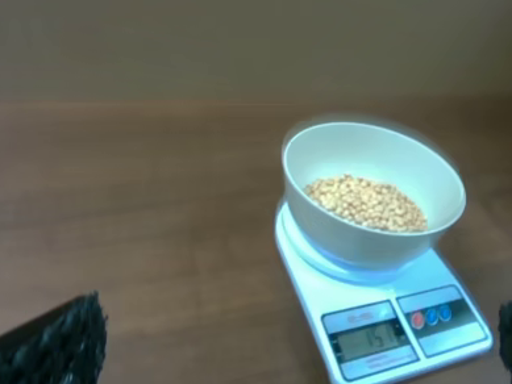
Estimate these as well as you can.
- Does reaching the white bowl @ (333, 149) mean moving the hand left or right?
- right
- Robot, how far are your fingertips from the white scale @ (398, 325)? Roughly is fine. Say it as you would aloud.
- twenty-nine centimetres
- What's the distance from my viewpoint to the white bowl? Roughly is fine. Say it as you would aloud.
- forty-six centimetres
